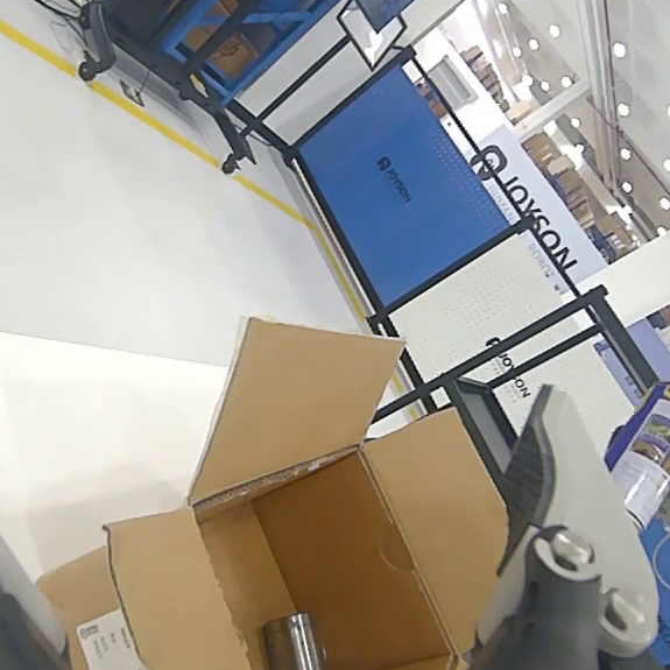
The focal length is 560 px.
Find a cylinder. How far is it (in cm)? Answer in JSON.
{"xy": [295, 653], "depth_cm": 54.3}
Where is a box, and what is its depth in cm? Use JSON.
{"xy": [392, 489], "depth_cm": 58.6}
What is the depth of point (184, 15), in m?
2.647
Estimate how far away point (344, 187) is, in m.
3.791
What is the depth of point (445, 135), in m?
3.407
